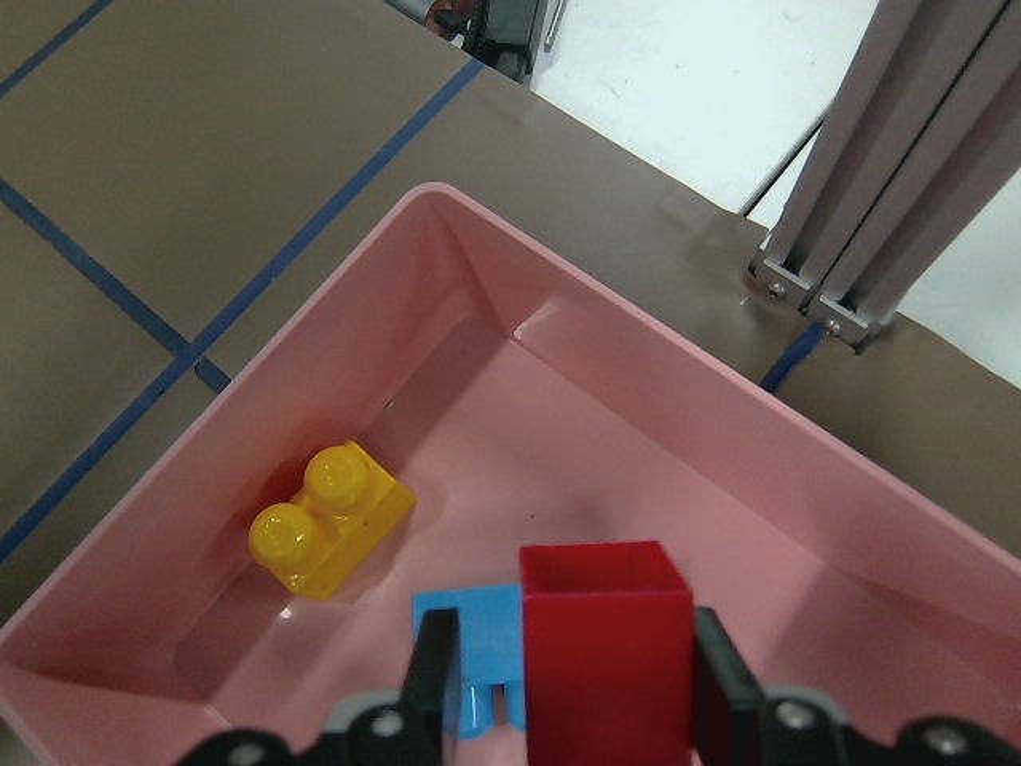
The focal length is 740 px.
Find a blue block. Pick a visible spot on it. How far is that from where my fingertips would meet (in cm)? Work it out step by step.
Where the fingertips would meet: pixel (568, 650), depth ≈ 16.0 cm
Blue block: pixel (487, 610), depth ≈ 30.3 cm
Forward = object depth - fingertip depth = 30.3 - 16.0 = 14.3 cm
Right of the fingertips ≈ -2.3 cm
Down from the fingertips ≈ 3.5 cm
Straight-line distance = √(forward² + right² + down²) = √(14.3² + (-2.3)² + 3.5²) = 14.9 cm
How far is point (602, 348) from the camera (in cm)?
31.0
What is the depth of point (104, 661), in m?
0.295
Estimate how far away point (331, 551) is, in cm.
31.0
